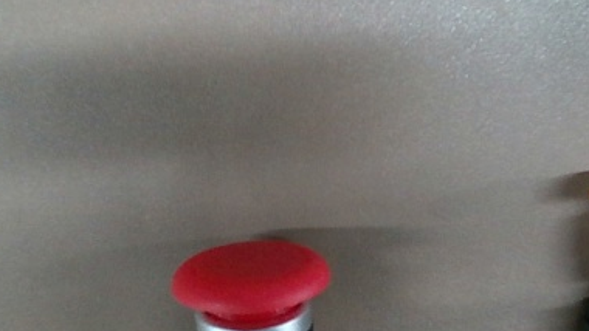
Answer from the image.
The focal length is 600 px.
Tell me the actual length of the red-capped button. roughly 3.7 cm
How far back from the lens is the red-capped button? roughly 13.7 cm
